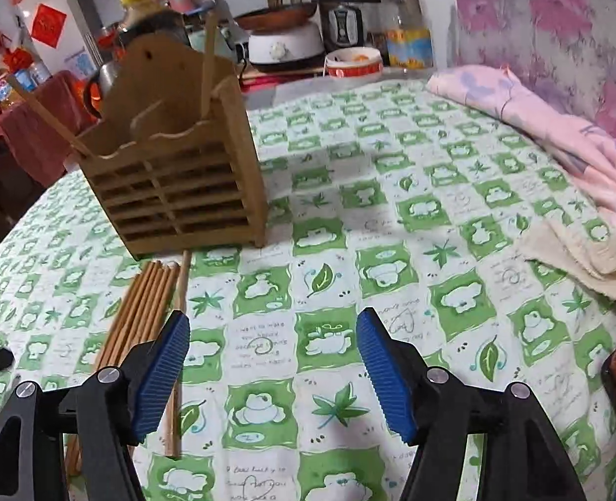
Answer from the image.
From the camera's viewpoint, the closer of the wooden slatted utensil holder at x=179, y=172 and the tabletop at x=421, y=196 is the wooden slatted utensil holder.
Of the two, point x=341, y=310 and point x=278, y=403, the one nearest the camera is point x=278, y=403.
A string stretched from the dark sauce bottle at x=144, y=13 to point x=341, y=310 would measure 31.1 cm.
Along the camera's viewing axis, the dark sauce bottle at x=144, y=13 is 18.9 cm out.
